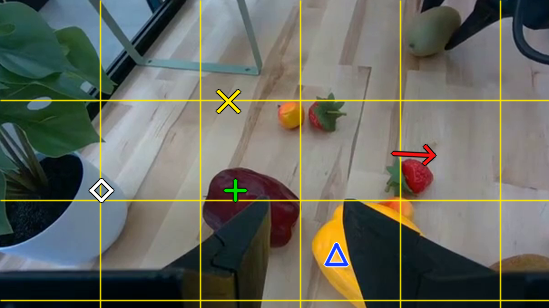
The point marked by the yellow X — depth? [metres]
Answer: 0.388 m
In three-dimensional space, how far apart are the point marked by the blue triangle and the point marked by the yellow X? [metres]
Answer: 0.255 m
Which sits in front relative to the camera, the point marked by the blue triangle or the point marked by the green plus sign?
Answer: the point marked by the blue triangle
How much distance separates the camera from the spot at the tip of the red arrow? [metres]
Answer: 0.291 m
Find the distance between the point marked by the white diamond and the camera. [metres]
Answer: 0.271 m
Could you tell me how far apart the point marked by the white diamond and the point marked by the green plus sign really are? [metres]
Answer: 0.131 m
